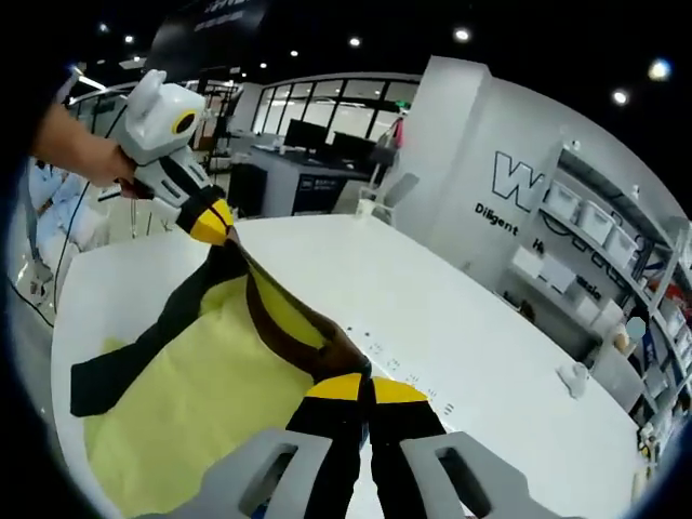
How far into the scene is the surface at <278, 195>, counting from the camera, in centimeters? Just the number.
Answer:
218.7
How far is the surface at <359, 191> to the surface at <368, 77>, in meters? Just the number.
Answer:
2.511
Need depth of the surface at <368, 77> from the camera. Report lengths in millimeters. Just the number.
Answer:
2904
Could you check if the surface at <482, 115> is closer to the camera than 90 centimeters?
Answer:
no
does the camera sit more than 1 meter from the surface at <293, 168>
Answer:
yes
